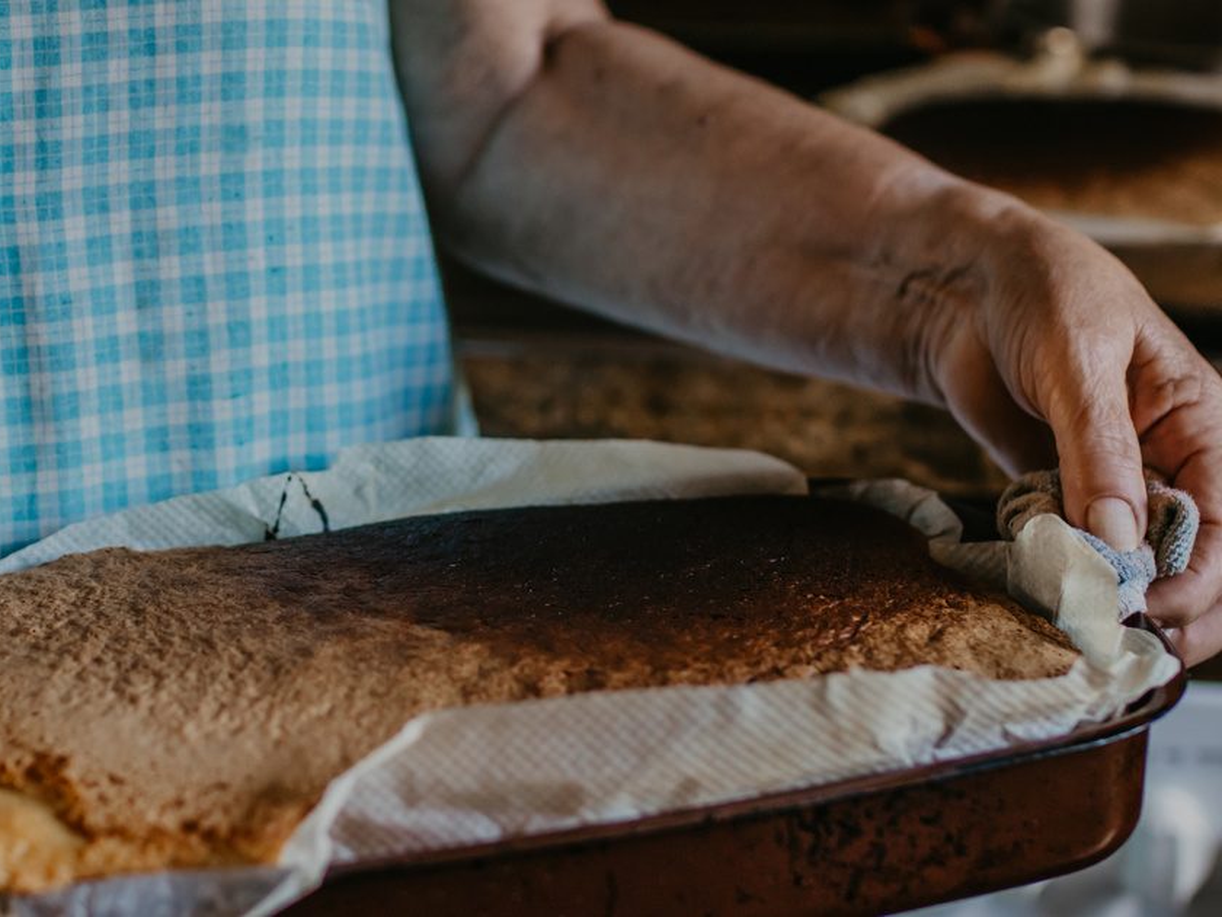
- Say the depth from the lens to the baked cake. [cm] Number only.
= 60.1
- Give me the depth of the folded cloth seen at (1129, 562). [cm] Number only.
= 62.7
